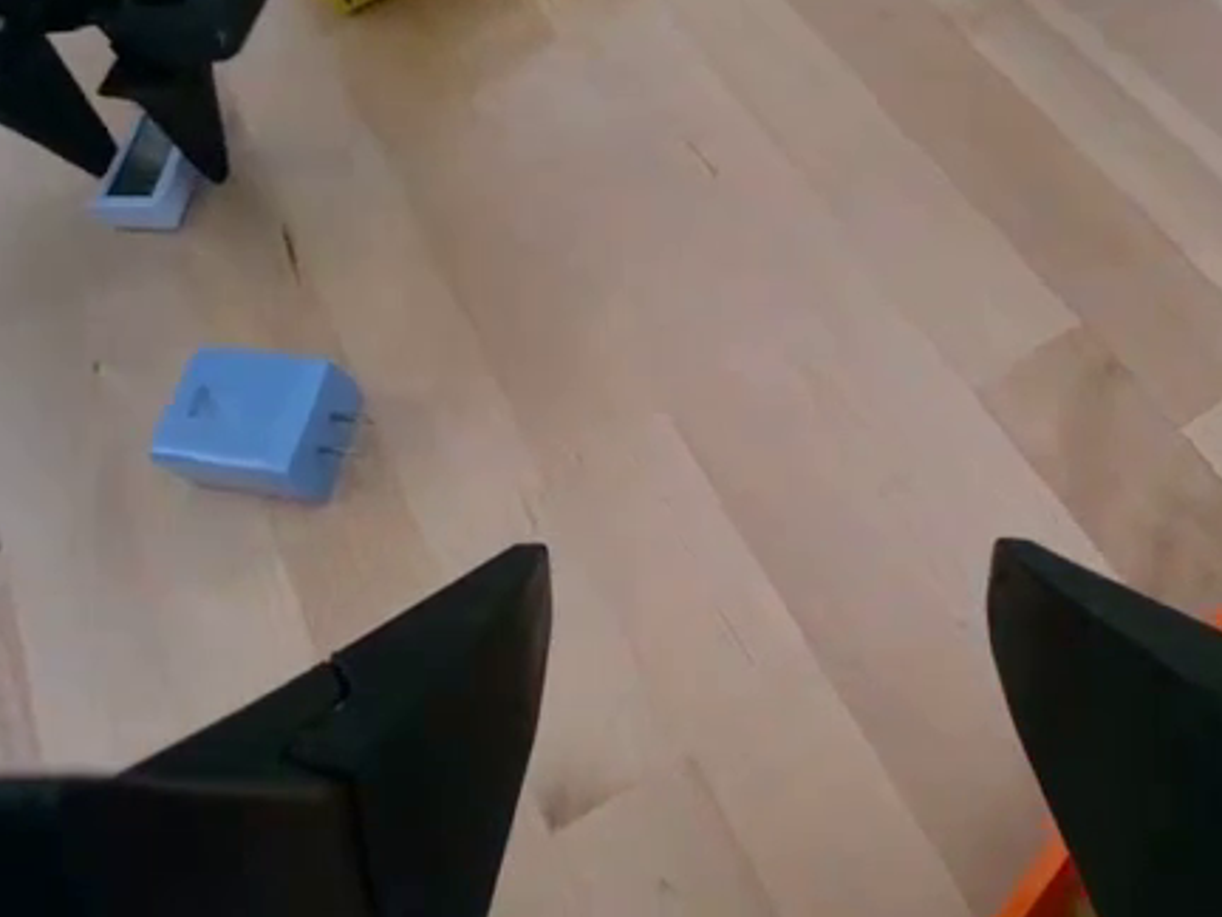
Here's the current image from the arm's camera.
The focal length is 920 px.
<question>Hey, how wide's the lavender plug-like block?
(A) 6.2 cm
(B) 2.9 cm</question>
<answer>A</answer>
